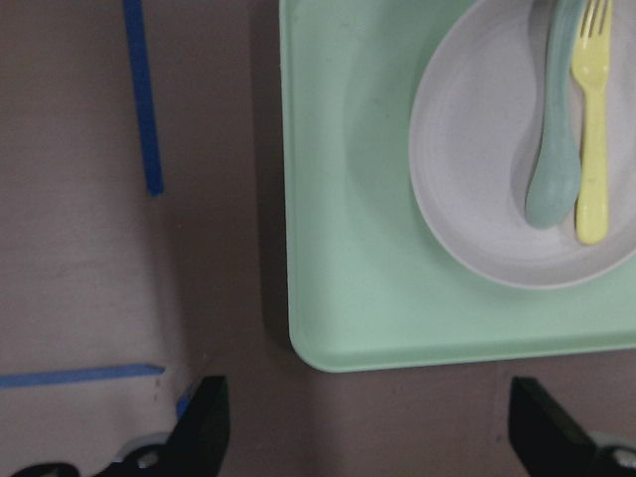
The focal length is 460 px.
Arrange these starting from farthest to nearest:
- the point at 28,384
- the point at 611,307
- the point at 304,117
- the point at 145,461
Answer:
the point at 611,307 > the point at 28,384 > the point at 304,117 > the point at 145,461

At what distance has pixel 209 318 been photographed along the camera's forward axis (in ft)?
1.039

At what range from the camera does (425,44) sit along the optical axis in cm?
29.1

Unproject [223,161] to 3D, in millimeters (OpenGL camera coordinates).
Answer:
(-63, 49, -293)

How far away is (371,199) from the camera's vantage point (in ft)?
1.017

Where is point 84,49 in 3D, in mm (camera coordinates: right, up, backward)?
(-141, 112, -271)

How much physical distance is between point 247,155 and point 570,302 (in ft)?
0.853

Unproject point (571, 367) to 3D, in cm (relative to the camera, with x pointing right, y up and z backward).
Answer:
(19.4, -10.1, -35.6)

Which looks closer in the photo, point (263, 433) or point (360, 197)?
point (360, 197)

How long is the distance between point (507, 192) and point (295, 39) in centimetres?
17.3

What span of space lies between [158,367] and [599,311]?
1.079ft

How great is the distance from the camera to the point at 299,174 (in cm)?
30.0

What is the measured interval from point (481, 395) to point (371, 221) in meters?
0.164

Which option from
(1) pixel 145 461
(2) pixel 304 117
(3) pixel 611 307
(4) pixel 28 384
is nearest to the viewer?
(1) pixel 145 461

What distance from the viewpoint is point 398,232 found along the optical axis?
31.8 centimetres

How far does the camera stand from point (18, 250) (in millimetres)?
294

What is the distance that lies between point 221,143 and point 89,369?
0.181 m

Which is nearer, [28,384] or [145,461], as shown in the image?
[145,461]

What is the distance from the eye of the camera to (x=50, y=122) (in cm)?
27.9

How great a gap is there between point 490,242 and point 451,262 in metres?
0.030

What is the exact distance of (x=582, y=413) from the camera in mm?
367

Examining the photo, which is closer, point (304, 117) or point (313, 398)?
point (304, 117)

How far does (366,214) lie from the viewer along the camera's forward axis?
12.27 inches
